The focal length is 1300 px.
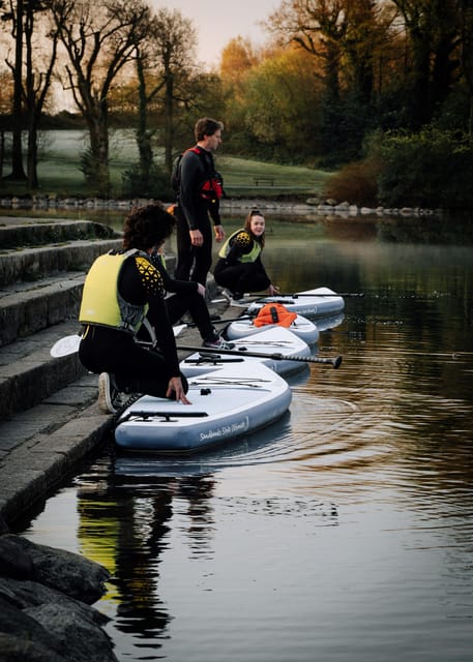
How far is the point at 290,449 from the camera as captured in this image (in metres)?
8.02

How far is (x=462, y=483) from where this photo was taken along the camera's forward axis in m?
7.18

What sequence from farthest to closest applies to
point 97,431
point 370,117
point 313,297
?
point 370,117 > point 313,297 > point 97,431

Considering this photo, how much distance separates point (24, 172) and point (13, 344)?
53.1 m

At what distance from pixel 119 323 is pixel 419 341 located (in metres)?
5.98

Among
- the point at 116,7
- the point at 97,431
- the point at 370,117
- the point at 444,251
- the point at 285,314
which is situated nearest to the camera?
the point at 97,431

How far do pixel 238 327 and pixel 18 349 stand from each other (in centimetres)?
331

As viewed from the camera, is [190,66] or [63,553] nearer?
[63,553]

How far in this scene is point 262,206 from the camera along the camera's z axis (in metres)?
56.0

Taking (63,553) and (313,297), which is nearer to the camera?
(63,553)

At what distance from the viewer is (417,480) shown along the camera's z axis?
7250 mm

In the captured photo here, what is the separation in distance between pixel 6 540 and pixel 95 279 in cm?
311

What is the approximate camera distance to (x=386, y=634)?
4914 mm

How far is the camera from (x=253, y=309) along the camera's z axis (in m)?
14.4

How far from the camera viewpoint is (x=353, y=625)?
5.02 m

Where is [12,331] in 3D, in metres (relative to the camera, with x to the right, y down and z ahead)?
(-1.78, 0.00, 10.30)

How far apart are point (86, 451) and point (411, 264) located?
58.1ft

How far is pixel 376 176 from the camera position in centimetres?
5494

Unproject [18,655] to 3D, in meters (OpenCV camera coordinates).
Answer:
(-0.63, 0.93, 3.72)

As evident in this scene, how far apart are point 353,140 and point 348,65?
14.6ft

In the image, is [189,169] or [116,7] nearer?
[189,169]

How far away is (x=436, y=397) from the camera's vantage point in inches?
389

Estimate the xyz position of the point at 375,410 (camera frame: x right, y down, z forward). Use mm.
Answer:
(996, 568, 9312)
